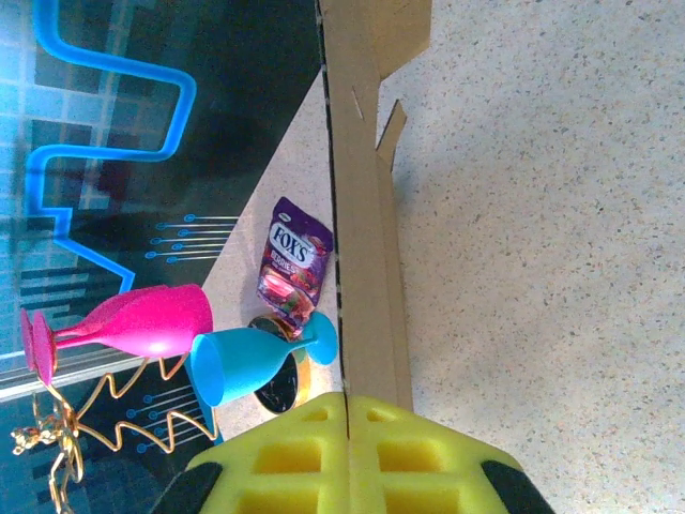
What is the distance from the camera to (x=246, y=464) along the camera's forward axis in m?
0.06

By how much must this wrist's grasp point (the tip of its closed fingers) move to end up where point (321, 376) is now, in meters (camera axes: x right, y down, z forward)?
(-0.033, 0.127, 0.496)

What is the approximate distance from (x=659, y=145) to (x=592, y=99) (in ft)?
0.19

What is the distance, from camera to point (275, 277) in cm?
59.0

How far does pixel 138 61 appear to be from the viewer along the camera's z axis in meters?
0.41

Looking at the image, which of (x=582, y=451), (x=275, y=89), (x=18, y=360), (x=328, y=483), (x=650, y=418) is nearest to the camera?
(x=328, y=483)

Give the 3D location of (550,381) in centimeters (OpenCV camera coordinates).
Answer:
(17.8, 10.4, 35.9)

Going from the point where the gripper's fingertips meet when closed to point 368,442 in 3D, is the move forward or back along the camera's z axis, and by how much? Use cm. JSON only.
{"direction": "back", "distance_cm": 2.4}

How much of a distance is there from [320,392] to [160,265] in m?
0.35

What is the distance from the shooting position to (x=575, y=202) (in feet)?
1.09

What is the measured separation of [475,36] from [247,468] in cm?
41.2

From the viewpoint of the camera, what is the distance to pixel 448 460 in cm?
6.5

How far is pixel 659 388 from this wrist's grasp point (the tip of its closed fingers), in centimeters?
31.6

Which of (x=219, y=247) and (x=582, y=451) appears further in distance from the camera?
(x=219, y=247)

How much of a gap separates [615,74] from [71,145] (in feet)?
1.71

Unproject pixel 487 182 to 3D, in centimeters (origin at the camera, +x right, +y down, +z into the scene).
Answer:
(13.1, -7.2, 38.3)

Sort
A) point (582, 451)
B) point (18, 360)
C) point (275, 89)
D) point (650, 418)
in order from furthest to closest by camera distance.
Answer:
1. point (18, 360)
2. point (275, 89)
3. point (582, 451)
4. point (650, 418)

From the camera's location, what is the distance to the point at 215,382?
466 millimetres

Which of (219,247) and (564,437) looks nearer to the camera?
(564,437)

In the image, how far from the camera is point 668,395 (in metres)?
0.30

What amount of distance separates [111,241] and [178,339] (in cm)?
22.9

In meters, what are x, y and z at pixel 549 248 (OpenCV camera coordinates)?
(0.172, -0.010, 0.349)

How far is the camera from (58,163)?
1.533 ft

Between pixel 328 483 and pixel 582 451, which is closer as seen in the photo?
pixel 328 483

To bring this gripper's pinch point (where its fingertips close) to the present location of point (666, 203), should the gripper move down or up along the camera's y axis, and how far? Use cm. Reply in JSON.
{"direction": "up", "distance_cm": 7.5}

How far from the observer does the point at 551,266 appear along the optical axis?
1.144 ft

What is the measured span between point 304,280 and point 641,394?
37.6 cm
